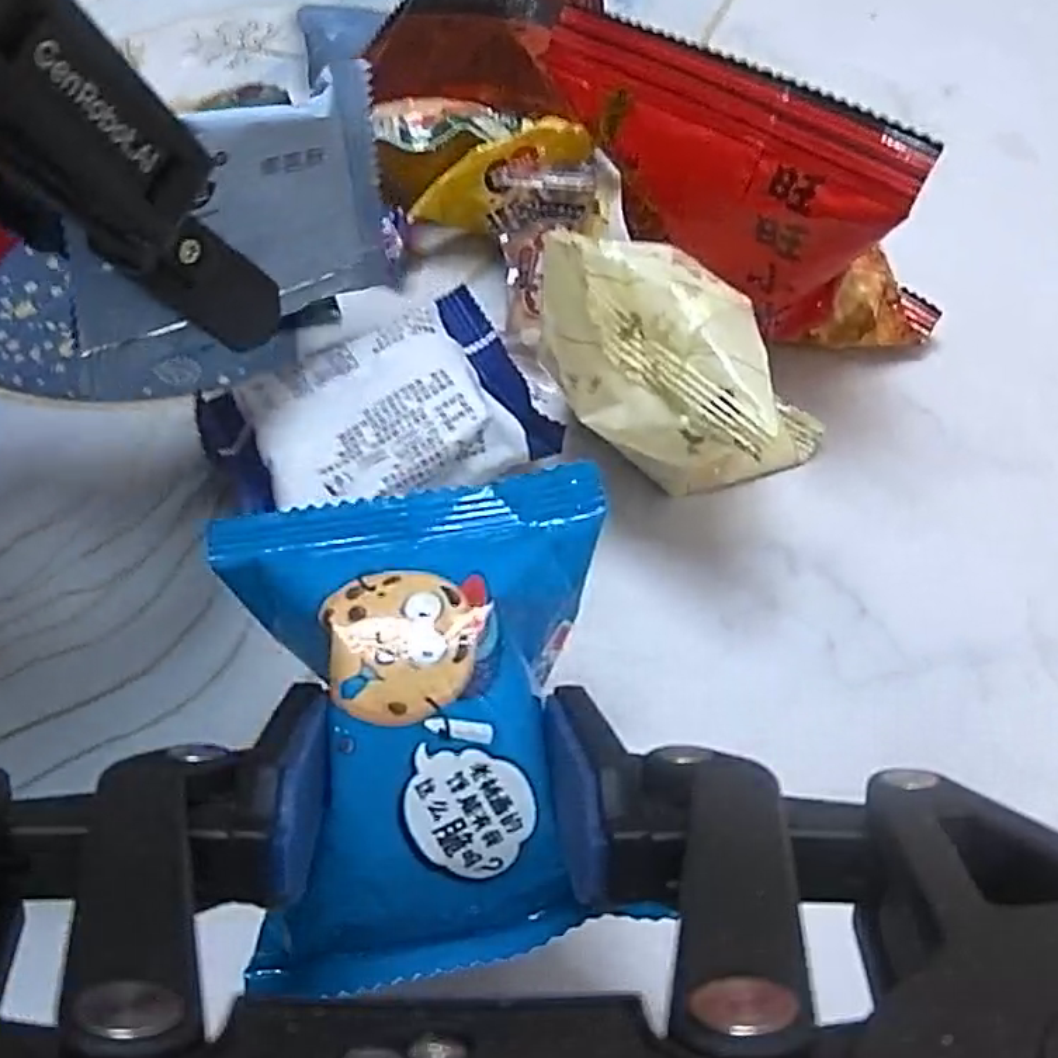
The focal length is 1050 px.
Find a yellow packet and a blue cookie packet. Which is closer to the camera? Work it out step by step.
Yellow packet: pixel (654, 347), depth ≈ 21.4 cm
Blue cookie packet: pixel (427, 607), depth ≈ 13.3 cm
Depths: 13.3 < 21.4
Closer to the camera: blue cookie packet
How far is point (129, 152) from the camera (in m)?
0.149
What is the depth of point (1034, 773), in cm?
19.5
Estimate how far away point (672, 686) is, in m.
0.219
